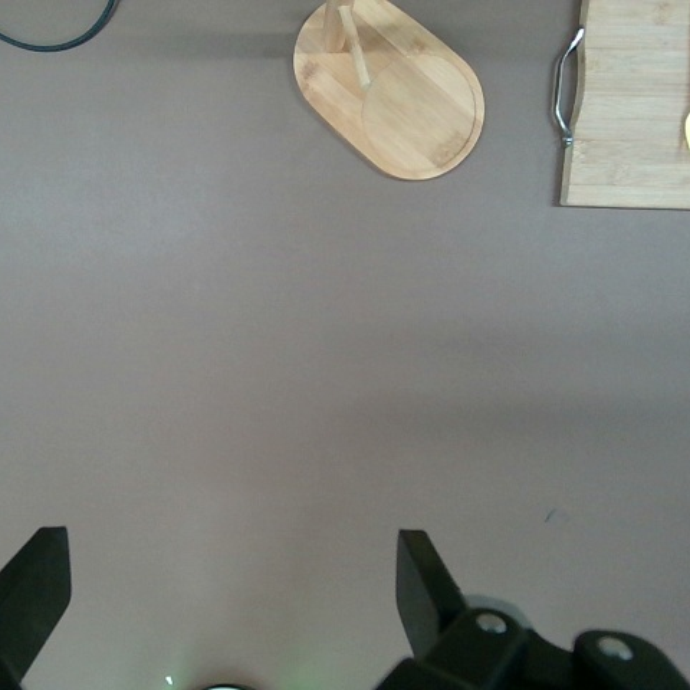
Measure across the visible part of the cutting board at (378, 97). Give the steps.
Actual size: about 13.5 cm
Edge pixels: (344, 138), (431, 35)
Size in the image = sqrt((431 - 344)^2 + (138 - 35)^2) = 135 px
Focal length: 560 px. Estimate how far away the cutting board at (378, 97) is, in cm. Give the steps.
Distance from the camera = focal length * actual size / size in the image = 560 * 13.5 / 135 = 56.0 cm
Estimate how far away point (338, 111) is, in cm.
58.7
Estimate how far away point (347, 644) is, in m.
0.692
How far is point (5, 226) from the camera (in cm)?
62.9
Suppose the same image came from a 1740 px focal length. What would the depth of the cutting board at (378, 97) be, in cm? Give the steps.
Distance from the camera = focal length * actual size / size in the image = 1740 * 13.5 / 135 = 174.0 cm
